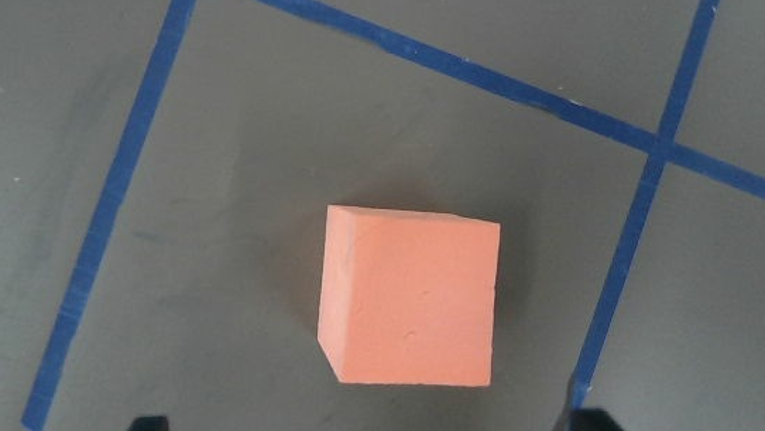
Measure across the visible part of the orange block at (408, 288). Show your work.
True size ≈ 6.4 cm
Opposite edges: (402, 384), (413, 212)
Size in the image = √((413 − 402)² + (384 − 212)²) = 172 px
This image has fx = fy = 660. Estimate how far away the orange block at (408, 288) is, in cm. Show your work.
Depth = focal length × true size ÷ size in the image = 660 × 6.4 ÷ 172 = 24.6 cm
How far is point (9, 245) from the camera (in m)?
0.28
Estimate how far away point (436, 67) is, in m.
0.30
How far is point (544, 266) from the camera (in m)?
0.31
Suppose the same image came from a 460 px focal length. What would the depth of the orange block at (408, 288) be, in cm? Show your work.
Depth = focal length × true size ÷ size in the image = 460 × 6.4 ÷ 172 = 17.1 cm
